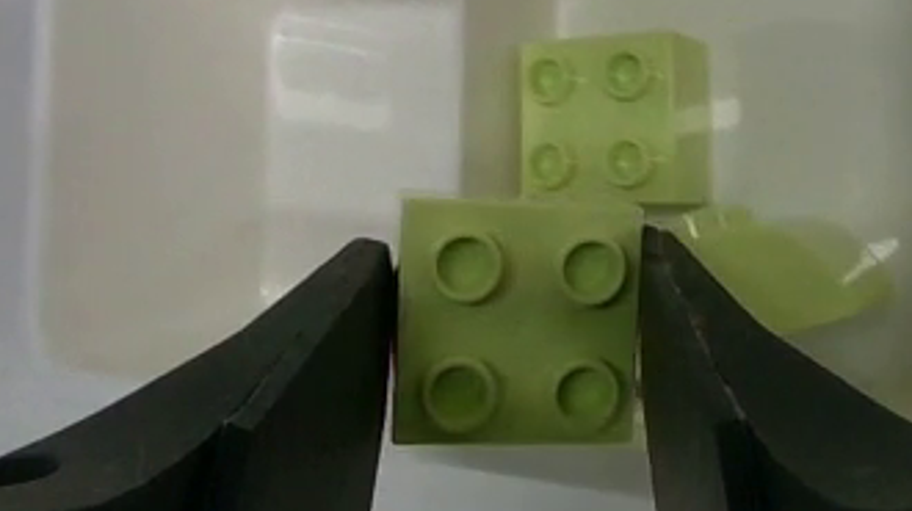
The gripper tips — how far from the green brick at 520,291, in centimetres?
1.0 cm
